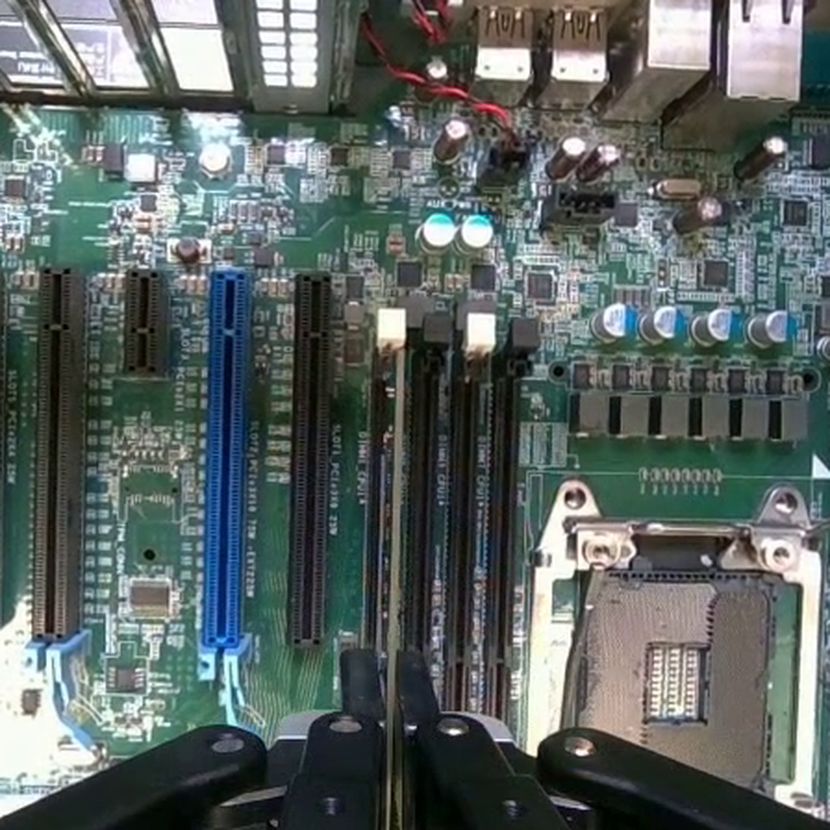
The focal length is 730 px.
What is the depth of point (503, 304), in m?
0.185
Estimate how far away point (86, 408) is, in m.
0.182
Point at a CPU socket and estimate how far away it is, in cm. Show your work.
Location: (680, 647)
Endpoints: (529, 639), (819, 647)
Size in pixels = sqrt((819 - 529)^2 + (647 - 639)^2) = 290 px
Real size ≈ 7.7 cm
Distance = focal length * real size / size in pixels = 730 * 7.7 / 290 = 19.4 cm
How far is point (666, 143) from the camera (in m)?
0.185
